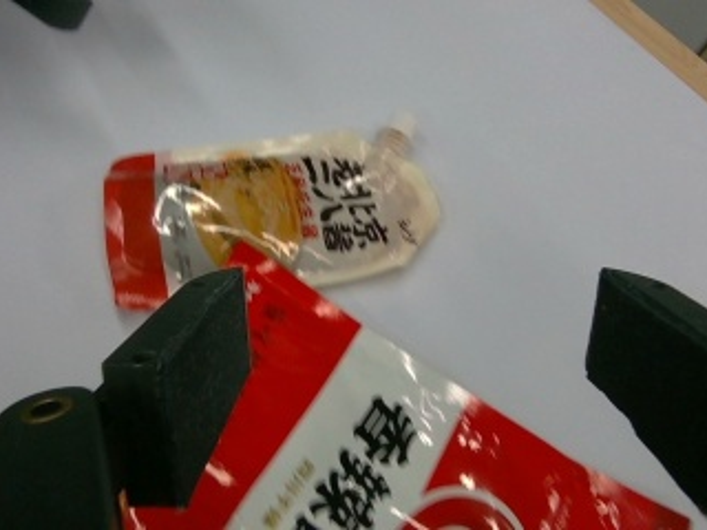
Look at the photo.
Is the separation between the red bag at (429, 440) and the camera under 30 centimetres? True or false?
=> true
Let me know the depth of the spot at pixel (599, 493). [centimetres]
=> 20 centimetres
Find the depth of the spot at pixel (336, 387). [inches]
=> 8 inches
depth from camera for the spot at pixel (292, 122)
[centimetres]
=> 29 centimetres
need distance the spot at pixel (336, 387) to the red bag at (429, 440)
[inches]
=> 2 inches
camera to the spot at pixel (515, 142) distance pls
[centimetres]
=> 30 centimetres
